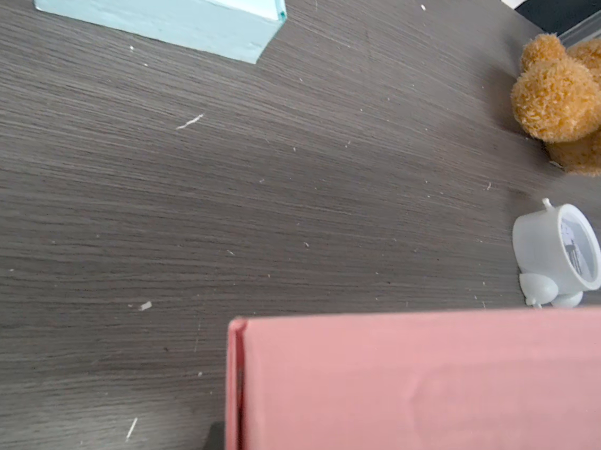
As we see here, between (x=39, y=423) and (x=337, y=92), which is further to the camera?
(x=337, y=92)

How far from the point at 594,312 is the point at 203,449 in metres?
0.17

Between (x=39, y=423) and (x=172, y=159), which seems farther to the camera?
(x=172, y=159)

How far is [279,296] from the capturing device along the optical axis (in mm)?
236

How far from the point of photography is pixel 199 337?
0.644 ft

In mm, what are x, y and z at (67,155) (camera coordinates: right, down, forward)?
(-128, -37, 179)

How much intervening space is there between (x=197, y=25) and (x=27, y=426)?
0.766 ft

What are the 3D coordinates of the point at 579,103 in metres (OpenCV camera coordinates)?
(0.277, -0.115, 0.424)

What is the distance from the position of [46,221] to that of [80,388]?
8.1cm

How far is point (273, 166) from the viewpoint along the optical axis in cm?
26.3

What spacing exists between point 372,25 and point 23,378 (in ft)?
1.32

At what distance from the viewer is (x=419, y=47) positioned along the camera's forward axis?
42.8 cm

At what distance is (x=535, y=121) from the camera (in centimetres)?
43.7

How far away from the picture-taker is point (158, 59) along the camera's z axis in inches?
9.02

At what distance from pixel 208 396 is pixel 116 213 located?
0.359 ft

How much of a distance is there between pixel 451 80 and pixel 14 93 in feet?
1.41

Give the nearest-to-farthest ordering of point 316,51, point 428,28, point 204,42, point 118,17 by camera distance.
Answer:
point 118,17 < point 204,42 < point 316,51 < point 428,28

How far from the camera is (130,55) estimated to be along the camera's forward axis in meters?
0.22

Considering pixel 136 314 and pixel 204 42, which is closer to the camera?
pixel 136 314

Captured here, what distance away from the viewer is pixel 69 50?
19.4cm

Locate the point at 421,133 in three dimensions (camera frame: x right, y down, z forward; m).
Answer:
(0.115, -0.084, 0.385)

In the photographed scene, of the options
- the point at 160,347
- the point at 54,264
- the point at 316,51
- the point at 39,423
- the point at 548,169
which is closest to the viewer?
the point at 39,423

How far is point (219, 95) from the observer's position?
0.25 m
